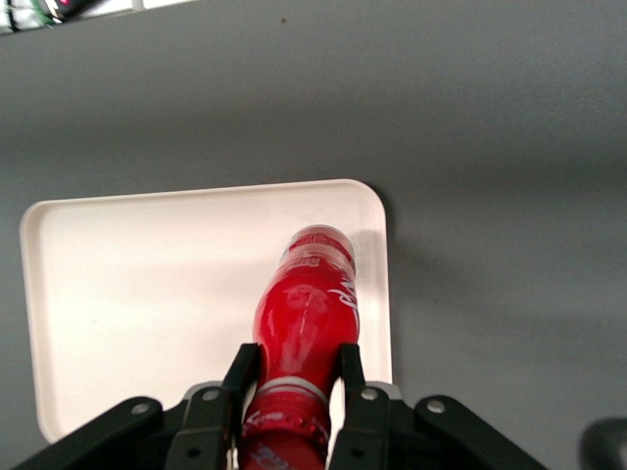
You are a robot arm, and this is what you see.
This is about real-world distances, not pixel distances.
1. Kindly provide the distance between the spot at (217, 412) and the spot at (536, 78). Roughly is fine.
Approx. 335 millimetres.
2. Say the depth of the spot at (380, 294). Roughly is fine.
Approx. 337 millimetres.
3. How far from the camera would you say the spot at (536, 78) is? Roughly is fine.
Approx. 302 millimetres.
